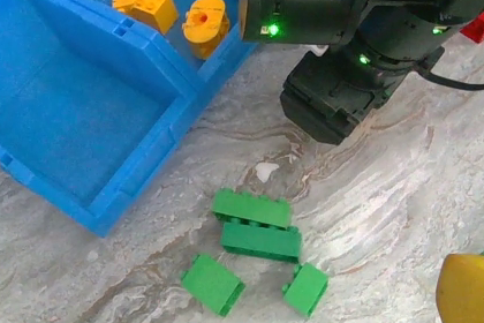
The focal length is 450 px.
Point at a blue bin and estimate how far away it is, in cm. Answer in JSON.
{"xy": [80, 97], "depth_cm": 51.2}
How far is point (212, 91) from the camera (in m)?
0.435
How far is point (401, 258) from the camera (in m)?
0.360
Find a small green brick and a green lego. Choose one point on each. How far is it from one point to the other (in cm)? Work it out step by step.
Small green brick: at (272, 243), depth ~ 35.8 cm
Green lego: at (209, 279), depth ~ 35.6 cm
Offset in the image plane ~ 5.7 cm
Depth offset = 35.8 - 35.6 = 0.2 cm
Straight-line distance = sqrt(offset in the image plane**2 + depth offset**2) = sqrt(5.7**2 + 0.2**2) = 5.7 cm
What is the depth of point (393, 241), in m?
0.368
